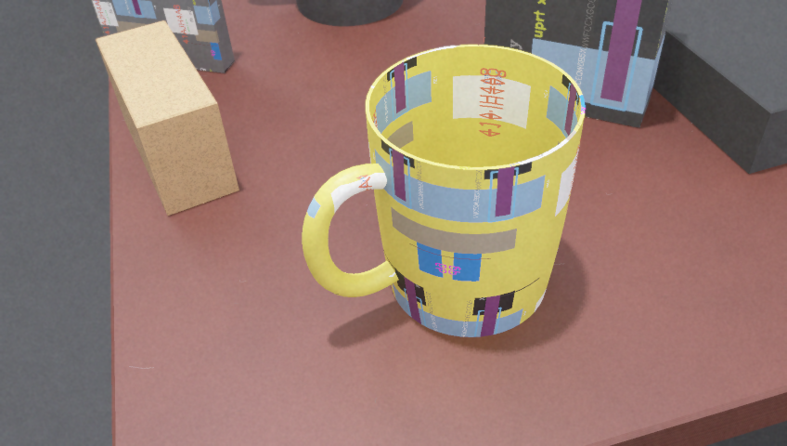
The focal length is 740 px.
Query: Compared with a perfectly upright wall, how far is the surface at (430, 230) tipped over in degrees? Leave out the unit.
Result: 2
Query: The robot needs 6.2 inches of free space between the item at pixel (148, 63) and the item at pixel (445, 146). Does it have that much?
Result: No.
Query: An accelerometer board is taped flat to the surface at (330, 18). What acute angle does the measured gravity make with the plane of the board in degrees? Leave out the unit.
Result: 8
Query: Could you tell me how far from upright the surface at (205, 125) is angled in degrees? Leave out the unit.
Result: 0
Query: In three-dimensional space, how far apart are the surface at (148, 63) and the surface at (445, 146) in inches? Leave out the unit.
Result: 6.6
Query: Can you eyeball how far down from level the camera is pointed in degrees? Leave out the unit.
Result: 43
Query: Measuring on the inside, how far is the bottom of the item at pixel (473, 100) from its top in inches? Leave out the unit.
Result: 3.8
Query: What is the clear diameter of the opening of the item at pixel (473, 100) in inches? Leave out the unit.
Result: 3.2
